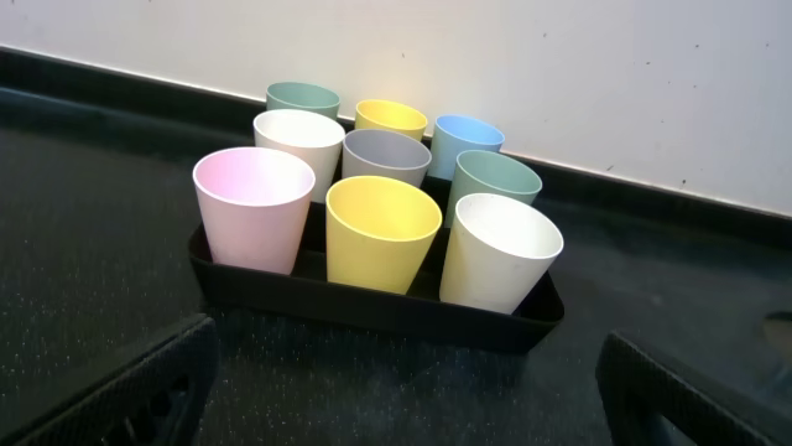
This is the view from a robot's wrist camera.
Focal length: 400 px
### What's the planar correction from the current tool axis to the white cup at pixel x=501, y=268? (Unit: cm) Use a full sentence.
In the gripper's frame, pointing the fingers straight at the white cup at pixel x=501, y=268 calls for a shift of 6.3 cm to the right and 6.4 cm down.

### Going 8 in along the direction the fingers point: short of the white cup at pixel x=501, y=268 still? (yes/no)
no

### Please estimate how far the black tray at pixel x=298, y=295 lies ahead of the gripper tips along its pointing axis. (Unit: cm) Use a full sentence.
The forward distance from the fingertips along the gripper's pointing direction to the black tray at pixel x=298, y=295 is 14.1 cm.

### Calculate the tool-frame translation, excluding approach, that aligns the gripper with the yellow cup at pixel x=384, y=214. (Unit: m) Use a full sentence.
The in-plane displacement from the gripper axis to the yellow cup at pixel x=384, y=214 amounts to 0.015 m to the left and 0.051 m down.

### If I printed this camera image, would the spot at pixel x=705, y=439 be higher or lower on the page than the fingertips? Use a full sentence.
The spot at pixel x=705, y=439 is lower in the camera image.

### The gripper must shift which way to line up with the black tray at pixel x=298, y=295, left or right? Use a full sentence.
With respect to the fingers, the black tray at pixel x=298, y=295 is located on the left.

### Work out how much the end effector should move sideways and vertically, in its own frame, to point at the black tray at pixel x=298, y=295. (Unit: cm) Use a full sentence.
The alignment correction needed for the black tray at pixel x=298, y=295 in the gripper's frame is 6.8 cm to the left and 8.6 cm down.

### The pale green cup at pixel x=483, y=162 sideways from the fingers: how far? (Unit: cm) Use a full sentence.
Lining my fingers up with the pale green cup at pixel x=483, y=162 takes a sideways move of 7.0 cm to the right.

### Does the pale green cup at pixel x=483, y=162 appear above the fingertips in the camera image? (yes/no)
Yes.

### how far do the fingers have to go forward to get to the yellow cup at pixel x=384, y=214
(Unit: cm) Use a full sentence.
Along the tool axis, the yellow cup at pixel x=384, y=214 sits beyond the tool tip by 19.4 cm.

